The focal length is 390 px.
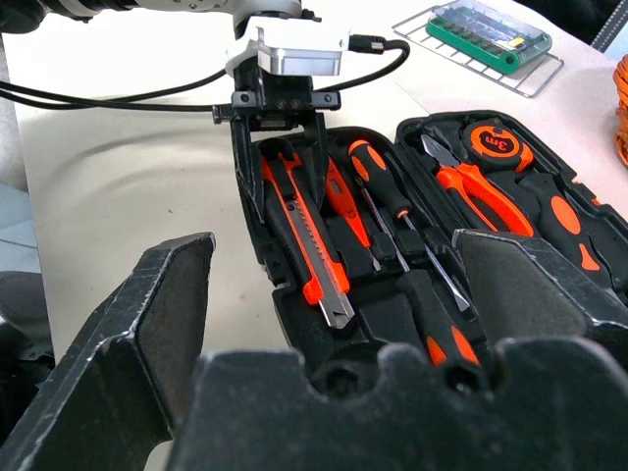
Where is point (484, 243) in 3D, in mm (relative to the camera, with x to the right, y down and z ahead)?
(39, 3, 87)

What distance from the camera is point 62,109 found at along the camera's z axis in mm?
343

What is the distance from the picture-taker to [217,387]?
0.05 meters

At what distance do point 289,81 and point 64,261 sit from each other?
19.2 centimetres

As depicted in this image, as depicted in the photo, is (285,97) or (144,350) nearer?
(144,350)

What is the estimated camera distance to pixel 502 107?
448mm

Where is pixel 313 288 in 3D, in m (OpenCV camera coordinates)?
(0.002, 0.035, 0.237)

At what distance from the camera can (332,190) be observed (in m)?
0.30

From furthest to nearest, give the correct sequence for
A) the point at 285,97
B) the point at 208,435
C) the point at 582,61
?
the point at 582,61 → the point at 285,97 → the point at 208,435

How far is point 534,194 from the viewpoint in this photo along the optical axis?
0.32 meters

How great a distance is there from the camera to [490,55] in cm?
48.8

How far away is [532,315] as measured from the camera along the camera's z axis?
0.07 m

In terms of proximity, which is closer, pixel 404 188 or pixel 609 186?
pixel 404 188

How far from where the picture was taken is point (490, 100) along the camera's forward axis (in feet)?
1.49

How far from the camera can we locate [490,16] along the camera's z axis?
53.4 cm

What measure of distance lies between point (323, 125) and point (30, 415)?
259mm

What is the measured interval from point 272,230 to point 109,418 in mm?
210

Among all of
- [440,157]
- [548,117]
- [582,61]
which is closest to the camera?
[440,157]

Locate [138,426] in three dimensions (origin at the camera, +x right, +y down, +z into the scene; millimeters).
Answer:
(-28, 31, 61)

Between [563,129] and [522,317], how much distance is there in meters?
0.46

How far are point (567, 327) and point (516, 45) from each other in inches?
21.28

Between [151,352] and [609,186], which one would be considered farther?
[609,186]

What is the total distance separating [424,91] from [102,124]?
1.119 ft
